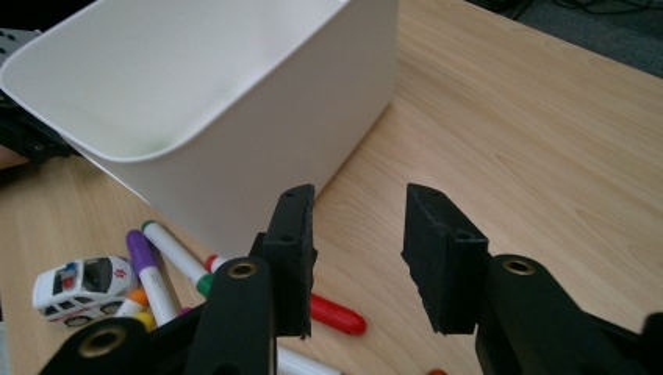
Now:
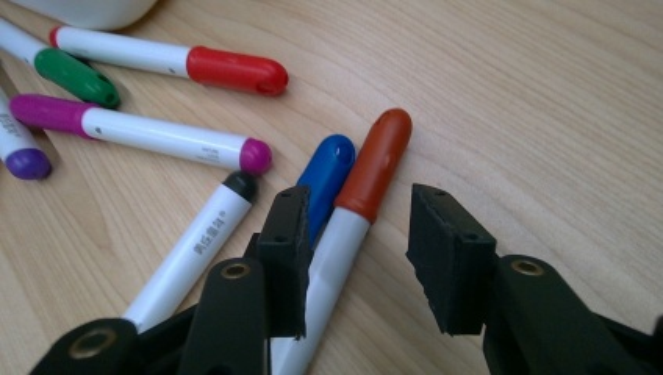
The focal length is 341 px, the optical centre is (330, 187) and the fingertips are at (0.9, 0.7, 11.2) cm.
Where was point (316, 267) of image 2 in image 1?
out of view
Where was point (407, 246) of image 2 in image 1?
out of view
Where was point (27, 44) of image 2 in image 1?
[194, 269]
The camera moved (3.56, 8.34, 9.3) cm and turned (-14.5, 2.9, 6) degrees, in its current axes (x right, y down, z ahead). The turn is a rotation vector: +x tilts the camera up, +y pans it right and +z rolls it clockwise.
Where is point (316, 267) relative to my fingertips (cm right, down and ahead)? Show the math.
Match in image 1: out of view, so can't triangulate
Depth by eye ≈ 12.0 cm
Right of the camera = (x − centre x) × depth / focal length = (316 − 330) × 12.0 / 341 = -0.5 cm
Down from the camera = (y − centre y) × depth / focal length = (267 − 187) × 12.0 / 341 = 2.8 cm
From the fingertips = (right, down, depth) − fingertips = (-0.5, 2.8, 12.0) − (0.9, 0.7, 11.2) = (-1.4, 2.1, 0.8) cm
If I closed now, would that point be between the fingertips? no
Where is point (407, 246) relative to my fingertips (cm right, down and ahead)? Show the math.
Match in image 1: out of view, so can't triangulate
Depth by eye ≈ 13.0 cm
Right of the camera = (x − centre x) × depth / focal length = (407 − 330) × 13.0 / 341 = 2.9 cm
Down from the camera = (y − centre y) × depth / focal length = (246 − 187) × 13.0 / 341 = 2.2 cm
From the fingertips = (right, down, depth) − fingertips = (2.9, 2.2, 13.0) − (0.9, 0.7, 11.2) = (2.0, 1.5, 1.8) cm
If I closed now, would that point be between the fingertips? no
